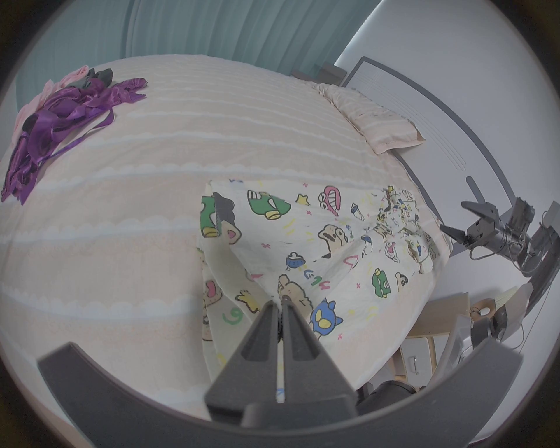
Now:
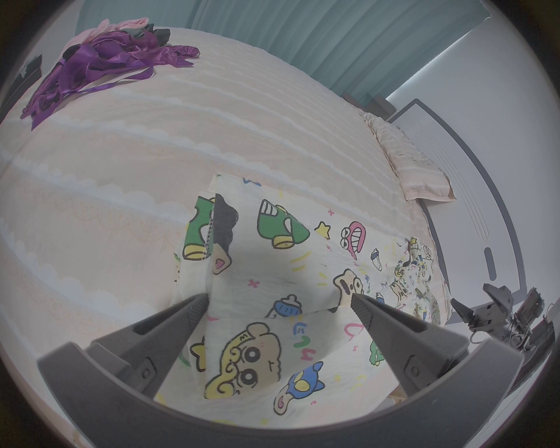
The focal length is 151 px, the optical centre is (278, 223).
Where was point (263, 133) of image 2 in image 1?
[230, 139]
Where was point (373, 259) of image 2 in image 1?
[354, 212]
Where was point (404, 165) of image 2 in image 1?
[366, 123]
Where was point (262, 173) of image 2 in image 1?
[240, 172]
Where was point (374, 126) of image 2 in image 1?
[329, 94]
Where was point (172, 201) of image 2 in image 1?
[181, 214]
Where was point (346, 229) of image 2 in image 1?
[322, 194]
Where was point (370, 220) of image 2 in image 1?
[342, 181]
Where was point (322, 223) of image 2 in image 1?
[300, 195]
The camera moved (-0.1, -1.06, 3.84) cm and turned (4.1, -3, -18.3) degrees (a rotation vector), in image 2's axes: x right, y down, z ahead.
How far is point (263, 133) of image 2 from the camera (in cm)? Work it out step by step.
Same point in image 1: (230, 139)
Lens distortion: too large to triangulate
Depth ≈ 19.3 cm
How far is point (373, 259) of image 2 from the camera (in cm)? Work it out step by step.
Same point in image 1: (354, 212)
Lens distortion: too large to triangulate
Depth ≈ 20.2 cm
